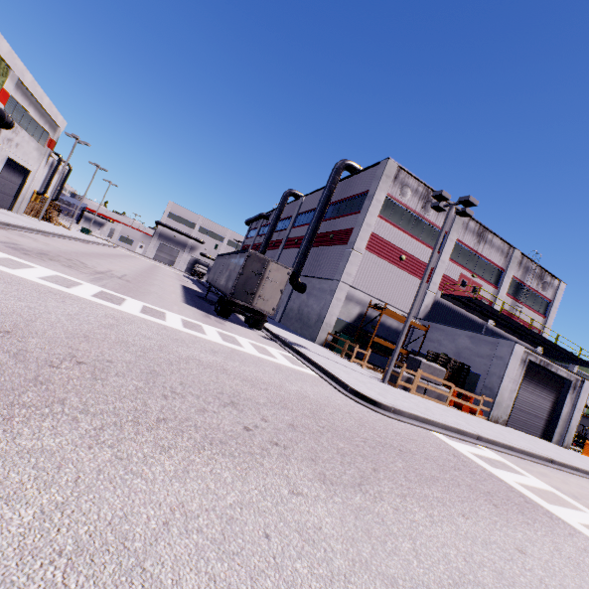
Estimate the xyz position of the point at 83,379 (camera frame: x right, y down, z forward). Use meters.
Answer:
(-2.79, 1.13, 4.24)

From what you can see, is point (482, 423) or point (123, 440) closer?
point (123, 440)

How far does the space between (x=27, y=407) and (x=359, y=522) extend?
12.2 ft

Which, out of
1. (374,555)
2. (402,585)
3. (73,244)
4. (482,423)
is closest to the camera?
(402,585)

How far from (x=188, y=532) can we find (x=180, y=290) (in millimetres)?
22831

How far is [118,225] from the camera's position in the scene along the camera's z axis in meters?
74.8

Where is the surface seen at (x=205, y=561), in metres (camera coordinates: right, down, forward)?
(-0.64, 1.93, 2.35)

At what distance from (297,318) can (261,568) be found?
2499 centimetres

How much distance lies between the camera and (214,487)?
3.20 m

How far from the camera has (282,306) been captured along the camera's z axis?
30.9 m

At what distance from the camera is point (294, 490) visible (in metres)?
3.75

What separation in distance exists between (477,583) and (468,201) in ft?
50.6

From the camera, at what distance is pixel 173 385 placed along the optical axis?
5296 mm

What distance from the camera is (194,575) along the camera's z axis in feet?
7.25

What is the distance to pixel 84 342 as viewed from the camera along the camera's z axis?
5.58 m

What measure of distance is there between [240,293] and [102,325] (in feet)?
32.0

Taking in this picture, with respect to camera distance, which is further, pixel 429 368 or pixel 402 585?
pixel 429 368

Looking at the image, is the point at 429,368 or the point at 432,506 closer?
the point at 432,506

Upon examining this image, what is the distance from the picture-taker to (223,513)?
9.54ft

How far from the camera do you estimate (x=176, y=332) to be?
9.35 metres

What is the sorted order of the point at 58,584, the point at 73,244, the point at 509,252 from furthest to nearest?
the point at 509,252 → the point at 73,244 → the point at 58,584

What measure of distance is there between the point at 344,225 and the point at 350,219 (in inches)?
30.8

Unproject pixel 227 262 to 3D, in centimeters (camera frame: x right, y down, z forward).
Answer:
(-461, -224, 2202)
